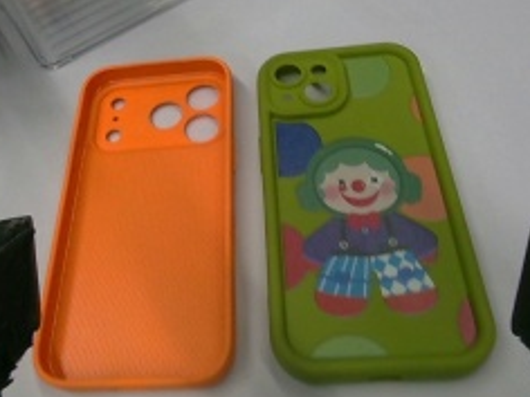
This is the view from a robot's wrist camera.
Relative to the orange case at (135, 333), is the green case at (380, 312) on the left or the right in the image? right
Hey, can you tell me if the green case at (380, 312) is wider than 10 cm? no
